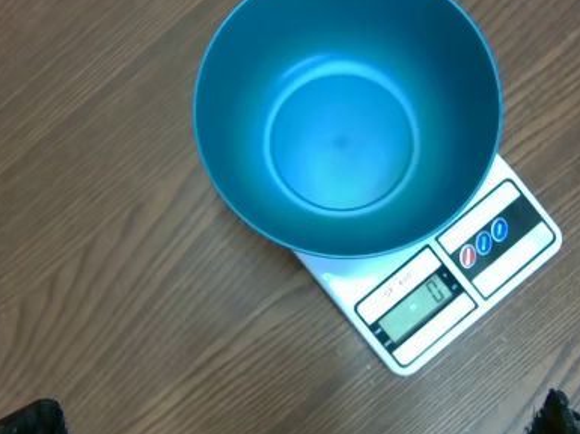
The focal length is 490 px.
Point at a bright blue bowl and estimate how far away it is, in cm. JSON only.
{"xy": [351, 98], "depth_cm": 32.8}
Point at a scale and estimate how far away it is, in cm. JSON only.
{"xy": [415, 294], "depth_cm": 33.3}
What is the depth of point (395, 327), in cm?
33.2
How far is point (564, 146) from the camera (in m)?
0.36
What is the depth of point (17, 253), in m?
0.37
